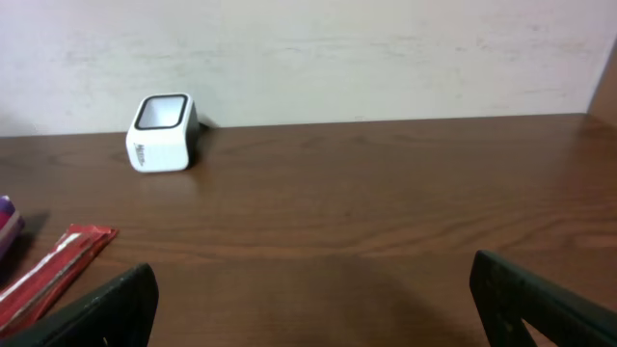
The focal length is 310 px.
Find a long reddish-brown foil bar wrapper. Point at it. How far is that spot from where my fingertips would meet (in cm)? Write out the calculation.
Where the fingertips would meet: at (305, 287), depth ≈ 9.5 cm
Long reddish-brown foil bar wrapper: at (31, 294), depth ≈ 26.7 cm
Forward = object depth - fingertip depth = 26.7 - 9.5 = 17.2 cm
Right of the fingertips ≈ -23.6 cm
Down from the fingertips ≈ 7.1 cm
Total distance = √(forward² + right² + down²) = √(17.2² + (-23.6)² + 7.1²) = 30.1 cm
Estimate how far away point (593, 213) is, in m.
0.360
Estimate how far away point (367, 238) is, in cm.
34.1
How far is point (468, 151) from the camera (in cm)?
49.7
